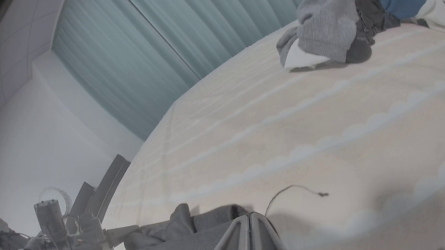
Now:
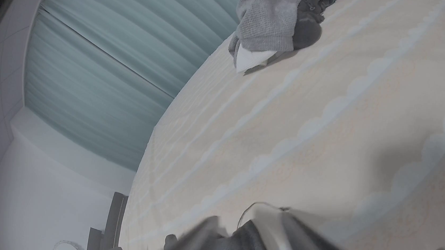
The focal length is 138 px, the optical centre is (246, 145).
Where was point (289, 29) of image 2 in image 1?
[347, 43]
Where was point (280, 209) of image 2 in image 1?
[318, 194]
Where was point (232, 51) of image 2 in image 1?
[280, 47]
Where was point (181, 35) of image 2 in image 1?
[223, 20]
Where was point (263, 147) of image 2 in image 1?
[308, 138]
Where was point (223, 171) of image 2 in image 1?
[259, 153]
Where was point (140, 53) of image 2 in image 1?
[179, 28]
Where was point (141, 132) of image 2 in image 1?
[159, 104]
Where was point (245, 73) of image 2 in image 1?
[291, 71]
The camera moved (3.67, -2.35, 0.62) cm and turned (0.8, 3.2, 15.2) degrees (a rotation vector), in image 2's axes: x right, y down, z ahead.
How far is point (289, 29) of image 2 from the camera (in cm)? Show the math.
In image 1: (347, 43)
Lens distortion: too large to triangulate
Depth by eye ≈ 14.6 cm
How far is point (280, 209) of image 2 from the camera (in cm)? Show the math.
In image 1: (318, 194)
Lens distortion: too large to triangulate
Depth by eye ≈ 9.8 cm
